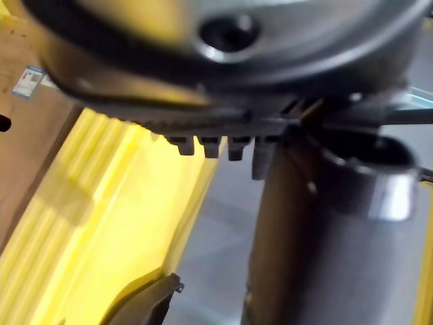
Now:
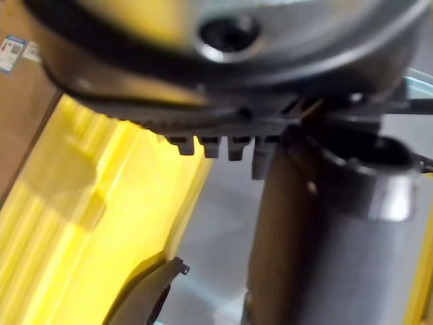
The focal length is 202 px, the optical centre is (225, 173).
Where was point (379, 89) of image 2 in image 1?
on the gripper
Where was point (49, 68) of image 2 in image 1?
on the gripper
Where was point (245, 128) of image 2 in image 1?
on the gripper
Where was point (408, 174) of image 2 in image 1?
on the gripper
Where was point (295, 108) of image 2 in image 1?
on the gripper
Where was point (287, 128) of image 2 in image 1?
on the gripper
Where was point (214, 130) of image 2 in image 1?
on the gripper
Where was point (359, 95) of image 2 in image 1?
on the gripper
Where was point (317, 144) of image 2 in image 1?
on the gripper
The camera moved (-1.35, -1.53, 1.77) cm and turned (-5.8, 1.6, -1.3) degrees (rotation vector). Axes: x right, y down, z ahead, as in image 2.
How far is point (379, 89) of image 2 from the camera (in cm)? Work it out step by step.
In image 1: it moves with the camera, so can't triangulate
Depth by eye ≈ 5.3 cm
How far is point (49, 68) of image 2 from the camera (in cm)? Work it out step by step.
In image 1: it moves with the camera, so can't triangulate
Depth by eye ≈ 5.2 cm
